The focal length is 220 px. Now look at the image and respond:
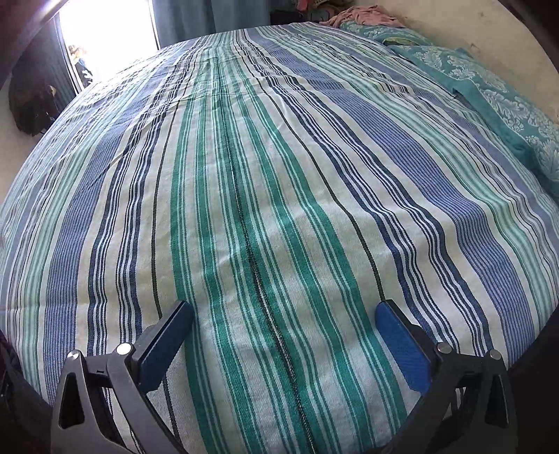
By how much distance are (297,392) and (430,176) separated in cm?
18.7

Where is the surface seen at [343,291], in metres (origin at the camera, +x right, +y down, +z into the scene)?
(0.029, 0.025, 0.100)

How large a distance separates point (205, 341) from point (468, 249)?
0.170 m

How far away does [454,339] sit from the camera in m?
0.079

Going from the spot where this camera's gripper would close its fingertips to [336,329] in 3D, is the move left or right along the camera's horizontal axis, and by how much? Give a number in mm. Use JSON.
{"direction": "right", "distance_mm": 23}

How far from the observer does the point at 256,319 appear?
9.4 cm

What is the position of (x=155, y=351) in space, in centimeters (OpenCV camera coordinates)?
(-4.8, 4.2, 6.2)

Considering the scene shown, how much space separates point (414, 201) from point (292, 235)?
0.095 m

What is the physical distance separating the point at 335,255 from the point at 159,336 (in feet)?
0.303

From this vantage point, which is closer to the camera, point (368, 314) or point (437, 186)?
point (368, 314)

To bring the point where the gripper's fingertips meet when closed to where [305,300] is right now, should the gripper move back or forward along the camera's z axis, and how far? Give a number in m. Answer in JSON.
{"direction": "back", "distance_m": 0.031}

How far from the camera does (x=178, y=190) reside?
0.137 metres

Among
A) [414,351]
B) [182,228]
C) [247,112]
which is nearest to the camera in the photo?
[414,351]

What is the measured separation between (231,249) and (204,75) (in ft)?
1.249

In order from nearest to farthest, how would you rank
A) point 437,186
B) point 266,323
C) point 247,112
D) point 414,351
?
point 414,351 → point 266,323 → point 437,186 → point 247,112

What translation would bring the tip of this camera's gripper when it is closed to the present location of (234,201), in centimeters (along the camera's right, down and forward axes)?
(-3.1, -6.1, 0.2)

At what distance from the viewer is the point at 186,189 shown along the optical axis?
138 mm

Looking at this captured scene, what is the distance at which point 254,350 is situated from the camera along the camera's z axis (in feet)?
0.282

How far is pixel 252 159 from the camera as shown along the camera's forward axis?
0.503 feet

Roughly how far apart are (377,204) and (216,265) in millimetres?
105

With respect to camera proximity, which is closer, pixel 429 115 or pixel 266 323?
pixel 266 323

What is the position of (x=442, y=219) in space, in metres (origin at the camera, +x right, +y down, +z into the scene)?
(0.112, -0.014, 0.120)

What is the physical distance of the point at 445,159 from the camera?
0.163 meters

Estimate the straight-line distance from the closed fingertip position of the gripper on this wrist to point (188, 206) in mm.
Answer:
86

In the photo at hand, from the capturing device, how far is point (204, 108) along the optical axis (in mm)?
210

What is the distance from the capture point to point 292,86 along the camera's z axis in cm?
24.5
